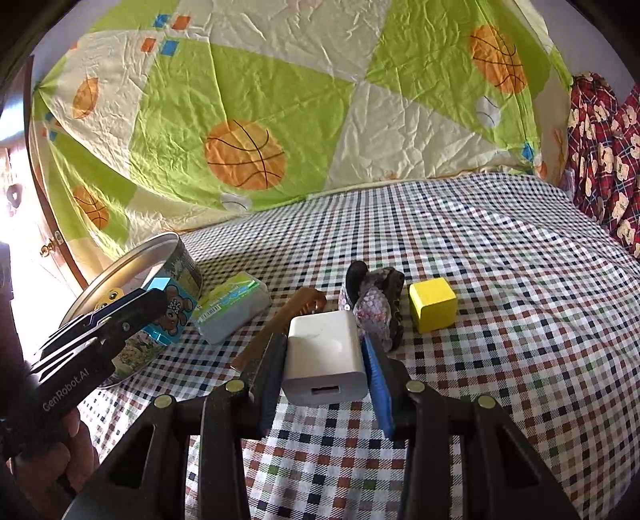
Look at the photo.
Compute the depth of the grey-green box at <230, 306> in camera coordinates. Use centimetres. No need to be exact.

21 cm.

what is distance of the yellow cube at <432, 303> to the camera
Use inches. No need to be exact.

Maybe 6 in.

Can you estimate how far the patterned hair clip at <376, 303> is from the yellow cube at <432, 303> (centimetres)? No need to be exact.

Somewhere around 4 cm.

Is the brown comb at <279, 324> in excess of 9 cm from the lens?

Yes

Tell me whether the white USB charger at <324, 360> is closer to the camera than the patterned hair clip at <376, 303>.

Yes

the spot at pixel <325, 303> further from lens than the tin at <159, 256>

No

